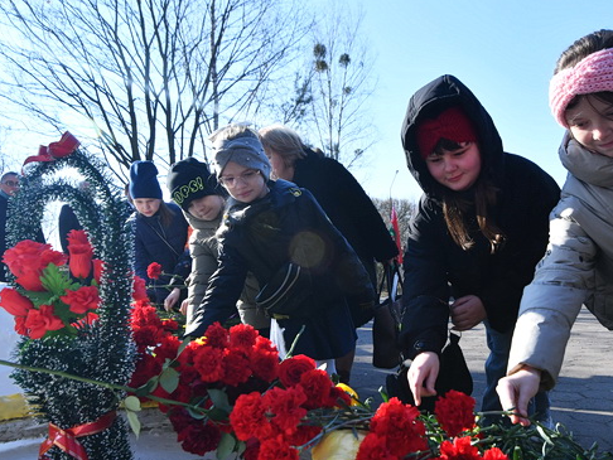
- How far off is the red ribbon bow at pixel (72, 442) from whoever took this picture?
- 103cm
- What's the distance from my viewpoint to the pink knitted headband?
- 137cm
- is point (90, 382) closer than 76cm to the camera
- no
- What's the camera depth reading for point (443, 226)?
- 191cm
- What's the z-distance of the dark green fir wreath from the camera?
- 109cm
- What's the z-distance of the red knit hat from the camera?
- 170cm
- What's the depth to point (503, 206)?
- 186cm
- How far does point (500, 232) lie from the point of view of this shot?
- 186cm
